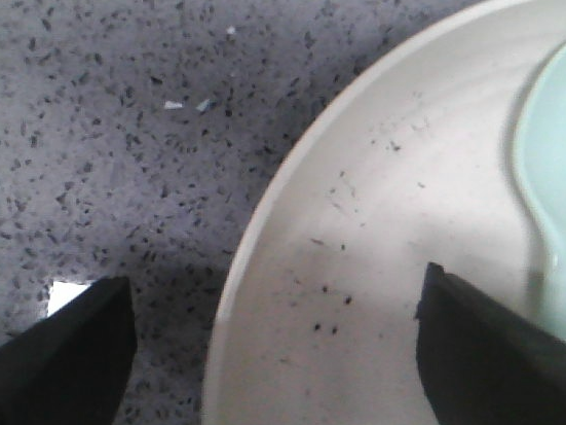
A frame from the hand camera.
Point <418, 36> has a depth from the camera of 113 mm.
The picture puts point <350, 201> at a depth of 134 mm.
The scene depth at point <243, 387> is 132 mm.
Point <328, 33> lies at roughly 140 mm from the camera.
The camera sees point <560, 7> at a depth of 120 mm.
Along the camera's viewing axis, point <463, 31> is 116 mm out.
